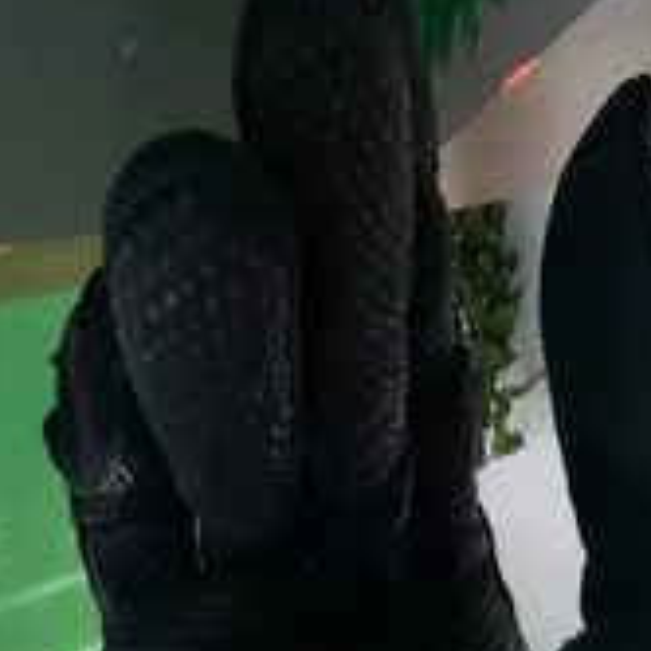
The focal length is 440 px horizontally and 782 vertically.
(1) How far back from the lens is point (527, 535)?
A: 434.7 centimetres
B: 199.6 centimetres
C: 294.5 centimetres
Solution: C
(2) Please tell me the depth of point (21, 201) as seen from the camera.
A: 22.7 centimetres
B: 78.8 centimetres
C: 42.2 centimetres
Solution: A
(3) Quick sanity check: point (72, 49) more than 40 centimetres out from the camera?
A: No
B: Yes
Solution: A
(4) how far away is point (178, 21) from the camera in this shot
A: 15.4 centimetres
B: 86.9 centimetres
C: 48.8 centimetres
D: 27.4 centimetres
Solution: A
(5) Point (201, 621) is how far from the camera?
A: 7.3 centimetres
B: 3.8 centimetres
C: 1.9 centimetres
Solution: A
(6) Report the depth value at point (476, 256).
A: 271.9 centimetres
B: 486.4 centimetres
Solution: A
(7) Range to point (523, 209)?
A: 278.5 centimetres
B: 129.7 centimetres
Solution: A
